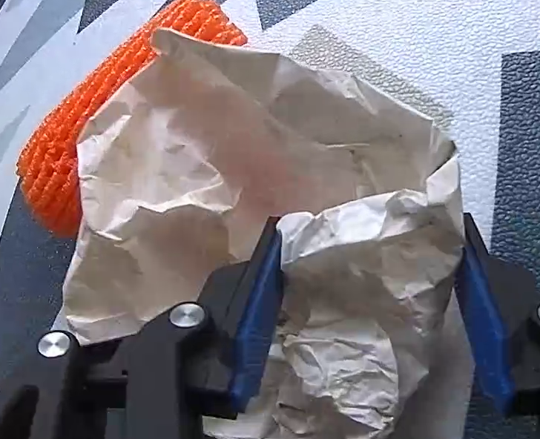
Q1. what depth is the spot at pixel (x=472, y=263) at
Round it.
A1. 4 inches.

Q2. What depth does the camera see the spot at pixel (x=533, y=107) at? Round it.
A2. 5 inches.

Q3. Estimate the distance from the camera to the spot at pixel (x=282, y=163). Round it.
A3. 5 inches.

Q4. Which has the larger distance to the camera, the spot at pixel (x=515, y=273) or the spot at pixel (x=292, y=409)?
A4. The spot at pixel (x=292, y=409).

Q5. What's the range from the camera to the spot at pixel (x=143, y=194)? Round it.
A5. 5 inches.

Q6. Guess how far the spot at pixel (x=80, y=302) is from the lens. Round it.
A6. 5 inches.

